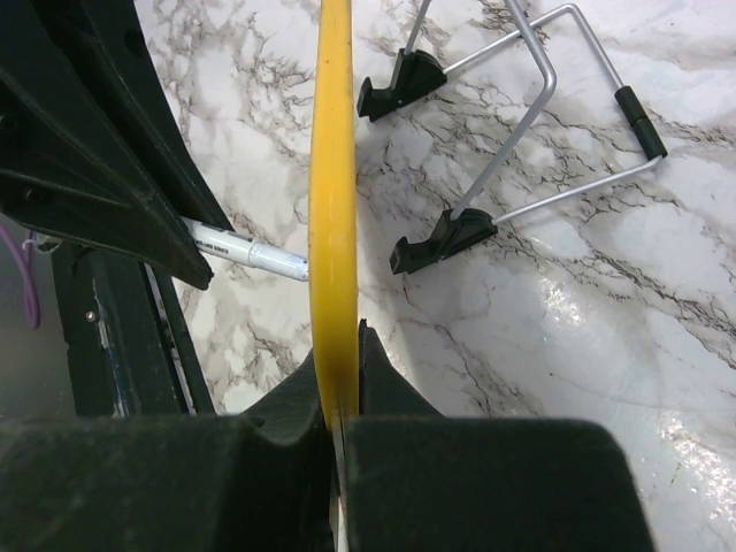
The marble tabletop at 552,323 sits 27.5 cm from the camera.
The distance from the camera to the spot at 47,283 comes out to 54.1 cm.
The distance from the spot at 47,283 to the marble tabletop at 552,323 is 57.0 cm.
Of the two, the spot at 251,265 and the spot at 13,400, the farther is the spot at 13,400.
